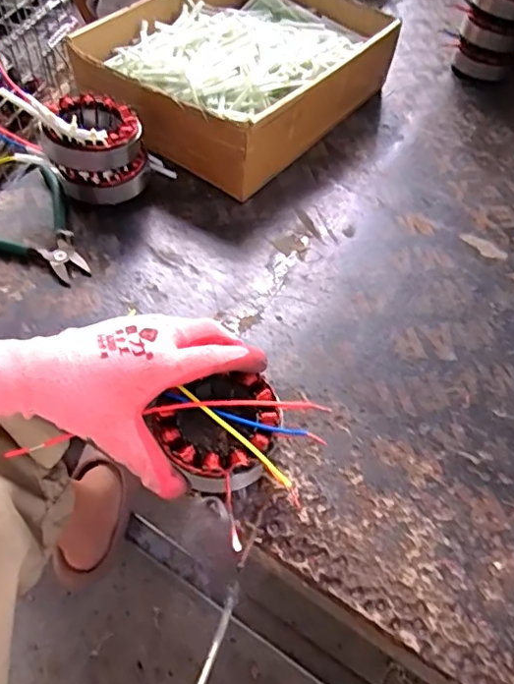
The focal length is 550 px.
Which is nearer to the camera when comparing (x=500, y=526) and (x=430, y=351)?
(x=500, y=526)

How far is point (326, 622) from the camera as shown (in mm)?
817

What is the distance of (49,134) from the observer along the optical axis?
18.34 inches

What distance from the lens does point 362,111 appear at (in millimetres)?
656

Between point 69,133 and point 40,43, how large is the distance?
934 millimetres

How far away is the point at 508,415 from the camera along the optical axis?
1.404ft

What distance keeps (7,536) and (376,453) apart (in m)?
0.277

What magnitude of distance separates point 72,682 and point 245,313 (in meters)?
0.672

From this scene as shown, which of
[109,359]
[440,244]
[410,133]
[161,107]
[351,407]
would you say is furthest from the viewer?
[410,133]

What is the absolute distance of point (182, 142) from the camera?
0.510 meters

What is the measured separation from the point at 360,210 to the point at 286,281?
13.0cm

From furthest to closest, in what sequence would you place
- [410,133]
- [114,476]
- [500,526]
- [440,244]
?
[114,476] → [410,133] → [440,244] → [500,526]

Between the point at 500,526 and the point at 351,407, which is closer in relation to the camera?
the point at 500,526

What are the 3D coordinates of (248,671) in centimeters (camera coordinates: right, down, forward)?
(-1.2, 45.3, 79.6)

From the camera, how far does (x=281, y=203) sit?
547mm

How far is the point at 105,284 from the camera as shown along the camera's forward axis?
479 mm

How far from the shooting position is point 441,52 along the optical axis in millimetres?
731

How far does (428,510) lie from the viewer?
0.384 m

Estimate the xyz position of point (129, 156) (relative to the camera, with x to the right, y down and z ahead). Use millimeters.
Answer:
(-114, -166, 479)

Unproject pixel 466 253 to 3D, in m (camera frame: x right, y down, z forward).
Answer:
(0.204, -0.087, 0.528)

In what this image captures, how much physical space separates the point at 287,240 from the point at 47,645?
678 mm

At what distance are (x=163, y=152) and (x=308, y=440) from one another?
1.097 feet
